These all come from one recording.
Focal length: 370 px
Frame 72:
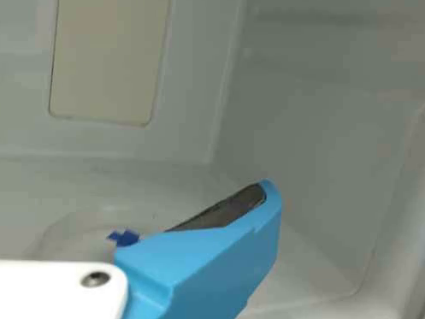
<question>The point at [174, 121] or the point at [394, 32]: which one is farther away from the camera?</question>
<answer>the point at [174, 121]</answer>
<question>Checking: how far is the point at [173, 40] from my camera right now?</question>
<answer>40.3 cm</answer>
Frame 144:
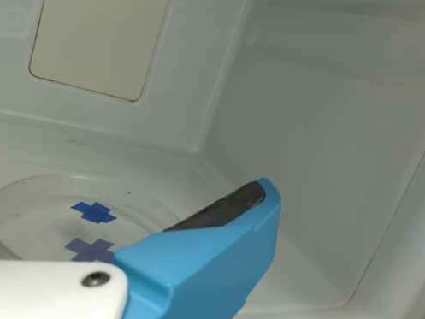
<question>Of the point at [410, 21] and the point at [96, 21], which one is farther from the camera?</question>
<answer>the point at [96, 21]</answer>
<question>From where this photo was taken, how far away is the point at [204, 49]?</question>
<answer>38.6 cm</answer>
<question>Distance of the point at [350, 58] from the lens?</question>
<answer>24.8 cm</answer>
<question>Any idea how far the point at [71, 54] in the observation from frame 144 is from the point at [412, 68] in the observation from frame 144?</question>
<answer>28.2 cm</answer>
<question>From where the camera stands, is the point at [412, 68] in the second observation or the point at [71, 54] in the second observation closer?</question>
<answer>the point at [412, 68] in the second observation</answer>
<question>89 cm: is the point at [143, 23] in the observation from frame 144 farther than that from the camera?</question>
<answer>no</answer>
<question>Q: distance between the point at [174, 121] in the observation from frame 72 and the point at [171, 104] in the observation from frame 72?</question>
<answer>2.0 cm</answer>
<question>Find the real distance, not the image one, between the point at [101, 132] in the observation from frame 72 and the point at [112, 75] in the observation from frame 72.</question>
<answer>6.2 cm</answer>
